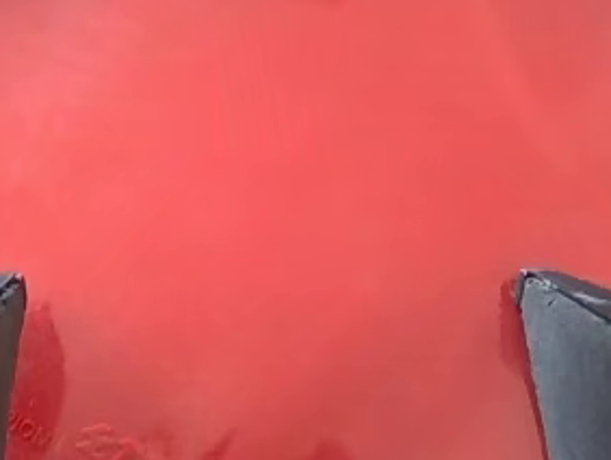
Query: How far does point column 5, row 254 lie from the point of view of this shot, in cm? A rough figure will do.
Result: Close to 13 cm.
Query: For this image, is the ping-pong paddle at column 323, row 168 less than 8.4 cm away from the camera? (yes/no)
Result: No
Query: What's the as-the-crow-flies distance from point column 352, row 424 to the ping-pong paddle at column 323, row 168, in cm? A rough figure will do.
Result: Approximately 4 cm.
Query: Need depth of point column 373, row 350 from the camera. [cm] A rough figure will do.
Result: I'd estimate 14 cm.
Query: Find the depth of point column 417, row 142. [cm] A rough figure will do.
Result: Approximately 15 cm.
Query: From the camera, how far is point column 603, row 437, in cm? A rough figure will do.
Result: Depth: 10 cm.
